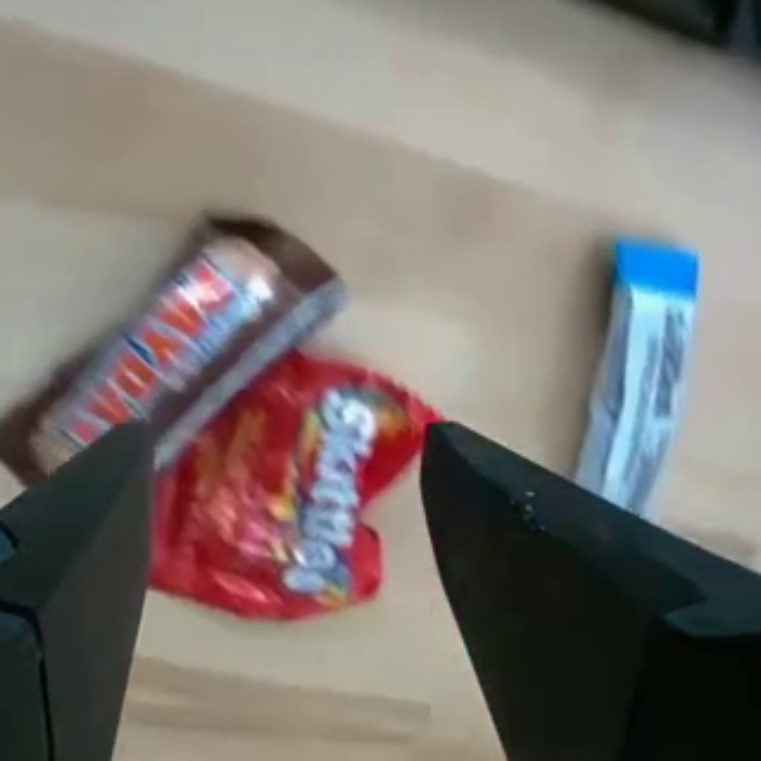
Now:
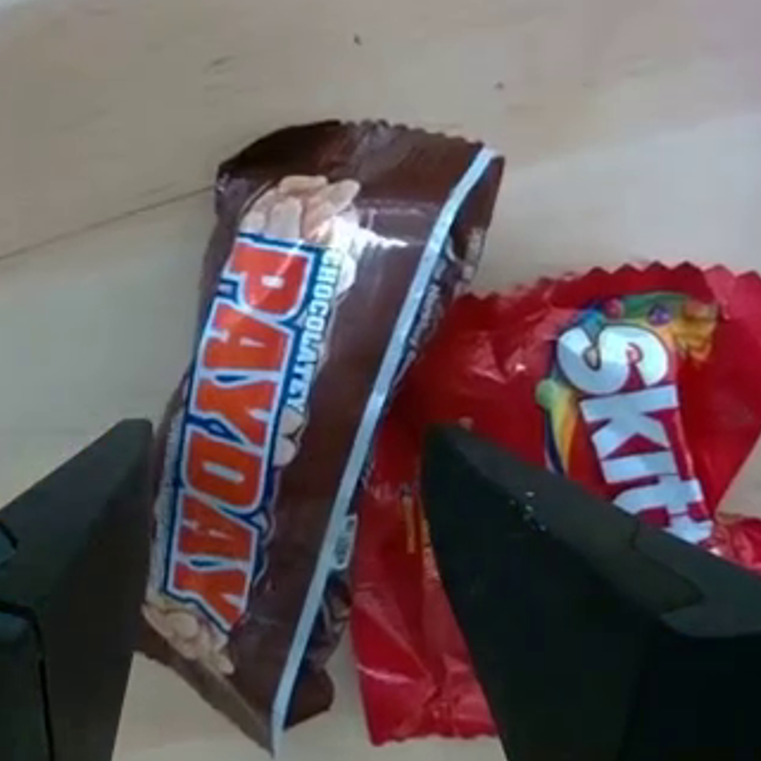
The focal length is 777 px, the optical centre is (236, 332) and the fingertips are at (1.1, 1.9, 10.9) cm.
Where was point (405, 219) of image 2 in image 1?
[288, 294]
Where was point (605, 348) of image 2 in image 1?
[347, 409]
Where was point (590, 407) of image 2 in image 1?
[327, 436]
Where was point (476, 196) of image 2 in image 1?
[328, 302]
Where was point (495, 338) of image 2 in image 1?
[297, 377]
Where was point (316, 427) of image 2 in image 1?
[201, 380]
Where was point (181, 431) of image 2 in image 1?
[121, 348]
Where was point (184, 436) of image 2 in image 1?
[121, 351]
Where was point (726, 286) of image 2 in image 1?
[415, 407]
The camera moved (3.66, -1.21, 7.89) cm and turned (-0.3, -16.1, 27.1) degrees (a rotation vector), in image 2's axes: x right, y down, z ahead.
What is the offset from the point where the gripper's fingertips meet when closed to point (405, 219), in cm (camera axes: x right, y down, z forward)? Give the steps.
In image 1: (288, 294)
Lens distortion: small
With the camera's turn undone = (288, 294) rotated by (0.3, 16.1, -27.1) degrees = (483, 214)
Disparity in x = 483 - 405 = 78 px
Pixels from centre = 483 - 236 = 247 px
Depth = (focal length × move right - pixels from centre × move ahead) / disparity = (777 × 3.66 - 247 × 7.89) / 78 = (2843.82 - 1948.83) / 78 = 894.99 / 78 = 11.5 cm
Right of the camera = (x - centre x) × depth / focal length = (405 - 236) × 11.5 / 777 = 2.5 cm
Down from the camera = (y - centre y) × depth / focal length = (219 - 332) × 11.5 / 777 = -1.7 cm
From the fingertips = (right, down, depth) - fingertips = (2.5, -1.7, 11.5) - (1.1, 1.9, 10.9) = (1.4, -3.6, 0.6) cm
Between the fingers? no
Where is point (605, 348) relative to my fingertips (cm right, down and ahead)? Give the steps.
In image 1: (347, 409)
Lens distortion: small
With the camera's turn undone = (347, 409) rotated by (0.3, 16.1, -27.1) degrees = (602, 293)
Disparity in y = 293 - 348 = -55 px
Pixels from centre = 293 - 332 = -39 px
Depth = (focal length × move down - pixels from centre × move ahead) / disparity = (777 × (-1.21) - (-39) × 7.89) / (-55) = (-940.17 - (-307.71)) / (-55) = -632.46 / (-55) = 11.5 cm
Right of the camera = (x - centre x) × depth / focal length = (605 - 236) × 11.5 / 777 = 5.5 cm
Down from the camera = (y - centre y) × depth / focal length = (348 - 332) × 11.5 / 777 = 0.2 cm
From the fingertips = (right, down, depth) - fingertips = (5.5, 0.2, 11.5) - (1.1, 1.9, 10.9) = (4.4, -1.7, 0.6) cm
Between the fingers? maybe
